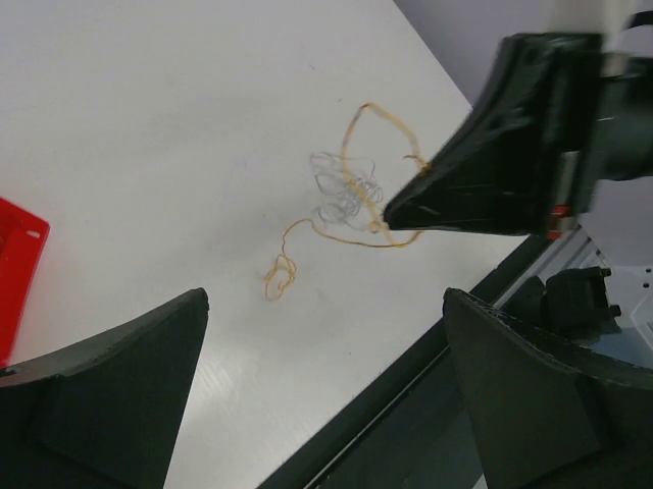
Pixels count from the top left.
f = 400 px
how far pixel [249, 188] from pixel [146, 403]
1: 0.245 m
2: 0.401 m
2

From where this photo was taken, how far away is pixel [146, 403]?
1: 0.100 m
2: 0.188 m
1

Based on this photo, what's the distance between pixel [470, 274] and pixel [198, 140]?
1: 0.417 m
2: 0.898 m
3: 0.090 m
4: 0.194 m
1

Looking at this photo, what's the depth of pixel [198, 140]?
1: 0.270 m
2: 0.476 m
2

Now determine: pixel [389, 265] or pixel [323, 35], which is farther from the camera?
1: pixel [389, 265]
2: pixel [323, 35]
2

